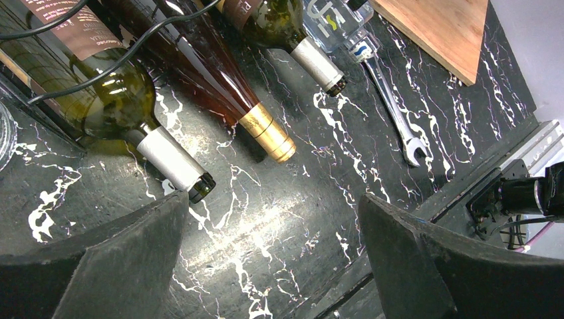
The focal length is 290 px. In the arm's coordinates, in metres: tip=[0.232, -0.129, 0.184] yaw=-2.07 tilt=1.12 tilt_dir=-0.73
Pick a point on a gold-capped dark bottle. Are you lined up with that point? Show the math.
Gold-capped dark bottle: at (266, 133)
Going straight down, the gripper lands at: (204, 206)
Error right in the picture ≈ 0.047 m
Error up in the picture ≈ 0.072 m
Picture right, in the arm's axes = (cos(yaw), sin(yaw)) = (cos(-2.07), sin(-2.07)) = (-0.479, -0.878)
Picture up, in the arm's axes = (-sin(yaw), cos(yaw)) = (0.878, -0.479)
Move = error right × picture right + error up × picture up = 0.047 × (-0.479, -0.878) + 0.072 × (0.878, -0.479) = (0.041, -0.076) m
Goal = tip + move = (0.232, -0.129) + (0.041, -0.076) = (0.273, -0.205) m
Length of the move = √(0.041² + (-0.076)²) = 0.086 m
Lined up (within 0.02 m)? 0.086 ≥ 0.02, so no
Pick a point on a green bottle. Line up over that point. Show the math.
Green bottle: at (106, 100)
Going straight down, the gripper lands at: (204, 206)
Error right in the picture ≈ -0.092 m
Error up in the picture ≈ 0.076 m
Picture right, in the arm's axes = (cos(yaw), sin(yaw)) = (cos(-2.07), sin(-2.07)) = (-0.479, -0.878)
Picture up, in the arm's axes = (-sin(yaw), cos(yaw)) = (0.878, -0.479)
Move = error right × picture right + error up × picture up = -0.092 × (-0.479, -0.878) + 0.076 × (0.878, -0.479) = (0.111, 0.044) m
Goal = tip + move = (0.232, -0.129) + (0.111, 0.044) = (0.343, -0.085) m
Length of the move = √(0.111² + 0.044²) = 0.119 m
Lined up to begin with (within 0.02 m)? 0.119 ≥ 0.02, so no
